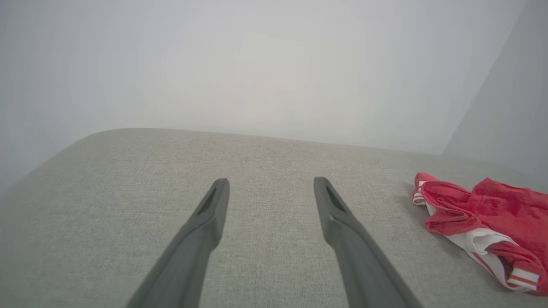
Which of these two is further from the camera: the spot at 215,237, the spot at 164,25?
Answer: Depth comparison of the spot at 215,237 and the spot at 164,25: the farther is the spot at 164,25.
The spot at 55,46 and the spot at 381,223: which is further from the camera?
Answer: Comparing the spot at 381,223 and the spot at 55,46, the more distant object is the spot at 55,46.
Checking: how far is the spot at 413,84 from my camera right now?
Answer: The spot at 413,84 lies at roughly 62 centimeters from the camera.
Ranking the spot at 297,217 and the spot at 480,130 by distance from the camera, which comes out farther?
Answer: Of the spot at 297,217 and the spot at 480,130, the more distant from the viewpoint is the spot at 480,130.
